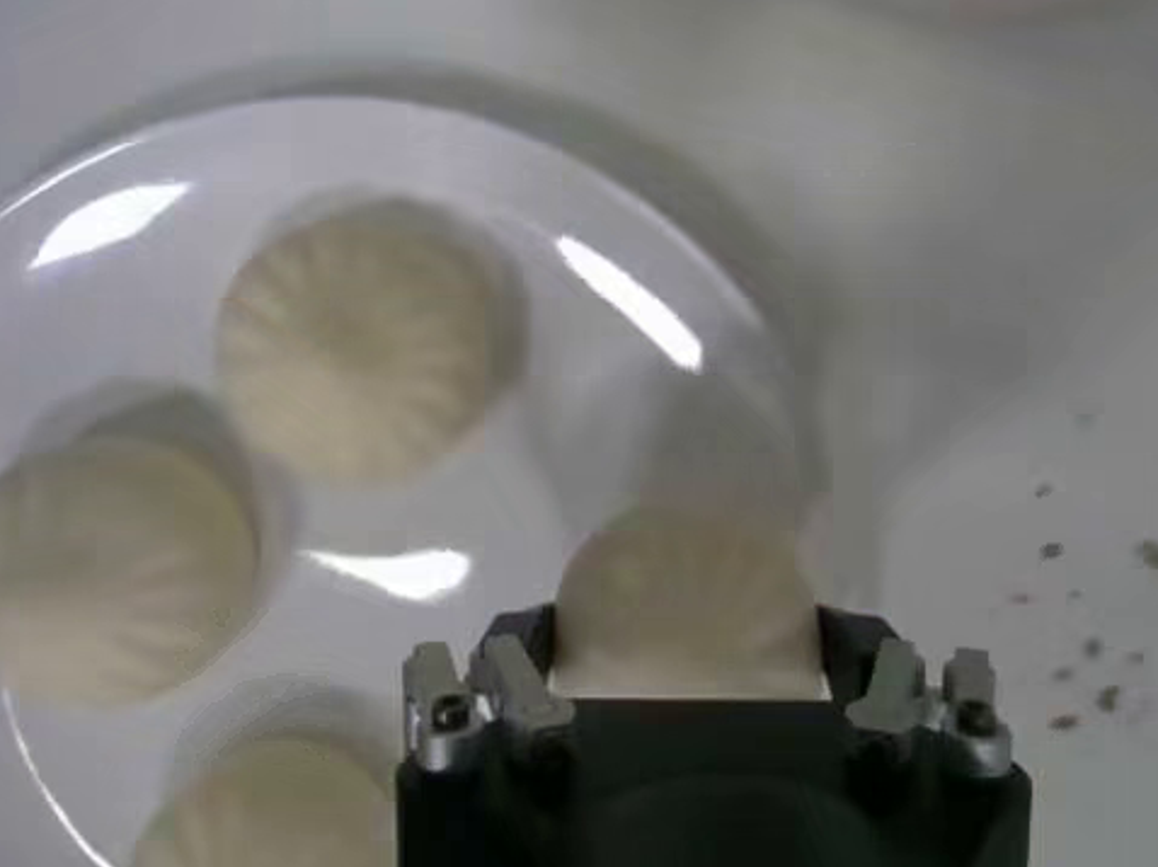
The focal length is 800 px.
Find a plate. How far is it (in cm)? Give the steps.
Position in the image: (49, 330)
Edge pixels: (139, 135), (390, 757)
Size in pixels = sqrt((390 - 139)^2 + (757 - 135)^2) = 671 px
True size: about 21.4 cm
Depth = focal length * true size / size in pixels = 800 * 21.4 / 671 = 25.5 cm
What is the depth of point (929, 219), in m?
0.281
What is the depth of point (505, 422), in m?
0.269
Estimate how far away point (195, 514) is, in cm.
23.5
